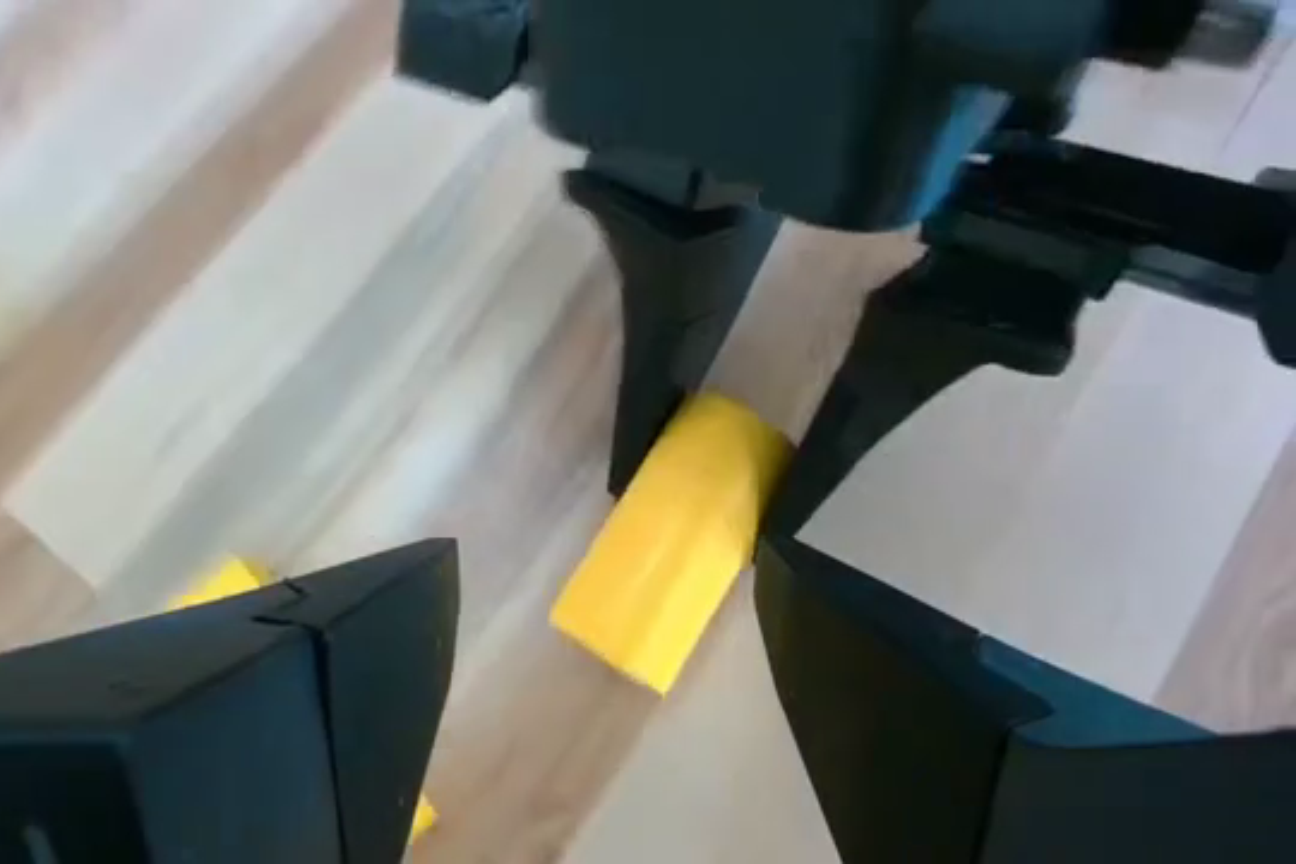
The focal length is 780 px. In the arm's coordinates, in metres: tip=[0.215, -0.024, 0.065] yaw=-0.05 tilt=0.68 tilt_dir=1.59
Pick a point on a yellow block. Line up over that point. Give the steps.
Yellow block: pixel (668, 555)
Where the gripper would land: (598, 630)
Error right in the picture ≈ 0.014 m
Error up in the picture ≈ 0.013 m
Picture right, in the arm's axes = (cos(yaw), sin(yaw)) = (cos(-0.05), sin(-0.05)) = (0.999, -0.050)
Picture up, in the arm's axes = (-sin(yaw), cos(yaw)) = (0.050, 0.999)
Move = error right × picture right + error up × picture up = 0.014 × (0.999, -0.050) + 0.013 × (0.050, 0.999) = (0.015, 0.012) m
Goal = tip + move = (0.215, -0.024) + (0.015, 0.012) = (0.230, -0.012) m
Length of the move = √(0.015² + 0.012²) = 0.019 m
Lined up already (within 0.02 m)? 0.019 < 0.02, so yes
